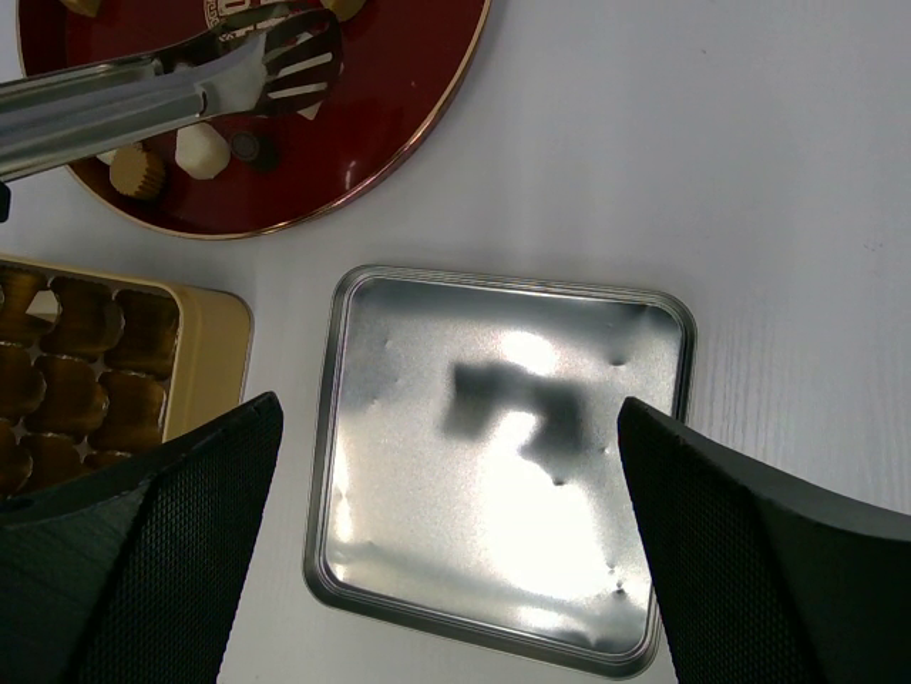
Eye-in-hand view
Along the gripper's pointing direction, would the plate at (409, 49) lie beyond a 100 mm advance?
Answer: yes
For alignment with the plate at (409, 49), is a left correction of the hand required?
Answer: yes
